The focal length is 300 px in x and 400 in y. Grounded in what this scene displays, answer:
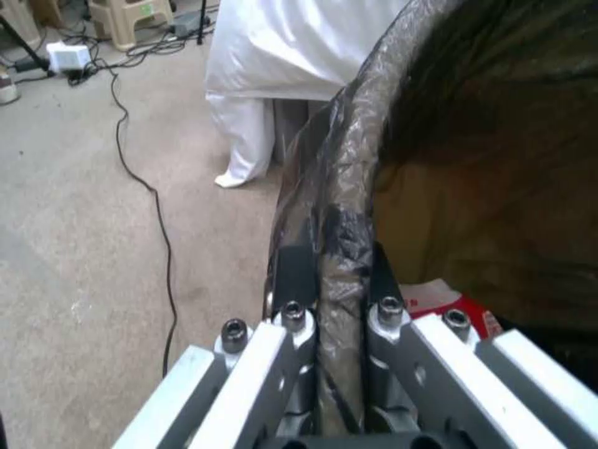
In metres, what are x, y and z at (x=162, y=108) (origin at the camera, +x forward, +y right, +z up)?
(1.220, -0.543, 0.360)

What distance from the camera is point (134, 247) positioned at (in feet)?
2.491

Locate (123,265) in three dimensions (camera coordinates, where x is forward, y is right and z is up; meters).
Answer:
(0.726, -0.418, -0.069)

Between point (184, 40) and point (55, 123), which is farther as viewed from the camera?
point (184, 40)

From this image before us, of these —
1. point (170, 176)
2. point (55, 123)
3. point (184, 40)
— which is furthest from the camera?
point (184, 40)

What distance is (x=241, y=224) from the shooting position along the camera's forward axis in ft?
2.614

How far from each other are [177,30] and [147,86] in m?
0.606

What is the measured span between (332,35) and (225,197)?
435mm

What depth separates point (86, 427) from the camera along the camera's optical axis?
0.512m

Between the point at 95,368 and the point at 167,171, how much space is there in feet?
1.661

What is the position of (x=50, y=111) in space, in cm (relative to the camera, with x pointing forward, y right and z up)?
(122.0, -100.3, 35.1)

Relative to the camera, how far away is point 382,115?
11.1 centimetres

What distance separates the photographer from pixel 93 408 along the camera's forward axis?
1.737ft

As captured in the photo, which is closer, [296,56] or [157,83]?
[296,56]

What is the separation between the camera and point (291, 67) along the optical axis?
0.681m

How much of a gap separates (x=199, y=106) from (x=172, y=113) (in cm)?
10.6

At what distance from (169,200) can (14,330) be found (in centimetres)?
39.4

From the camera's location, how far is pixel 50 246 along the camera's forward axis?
2.523ft

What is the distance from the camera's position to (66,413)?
524mm

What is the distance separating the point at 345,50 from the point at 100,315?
0.670 metres

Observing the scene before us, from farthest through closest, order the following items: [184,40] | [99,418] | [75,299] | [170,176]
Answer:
[184,40], [170,176], [75,299], [99,418]

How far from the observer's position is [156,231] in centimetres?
79.1

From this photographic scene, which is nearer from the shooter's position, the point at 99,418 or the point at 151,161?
the point at 99,418
